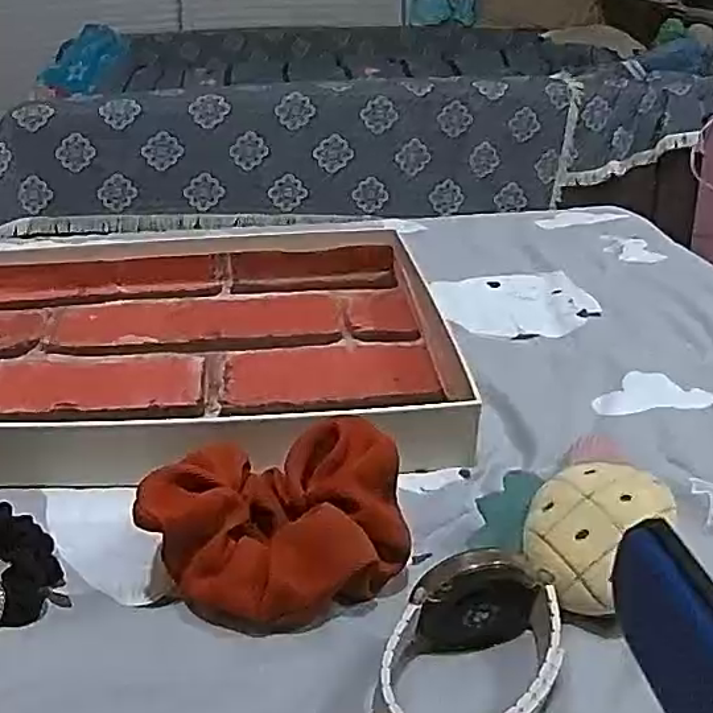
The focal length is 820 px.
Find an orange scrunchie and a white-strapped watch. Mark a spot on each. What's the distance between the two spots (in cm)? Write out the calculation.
Orange scrunchie: pixel (275, 544), depth ≈ 26.8 cm
White-strapped watch: pixel (481, 597), depth ≈ 24.3 cm
Gap in the image plane ≈ 6.7 cm
Depth gap = 26.8 - 24.3 = 2.5 cm
Total distance = √(gap in the image plane² + depth gap²) = √(6.7² + 2.5²) = 7.2 cm
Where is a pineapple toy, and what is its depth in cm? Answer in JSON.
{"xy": [569, 520], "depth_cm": 25.8}
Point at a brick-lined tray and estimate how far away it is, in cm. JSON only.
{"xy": [70, 365], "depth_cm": 46.0}
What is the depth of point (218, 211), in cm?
170.2
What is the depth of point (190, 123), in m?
1.64
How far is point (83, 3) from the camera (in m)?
3.37
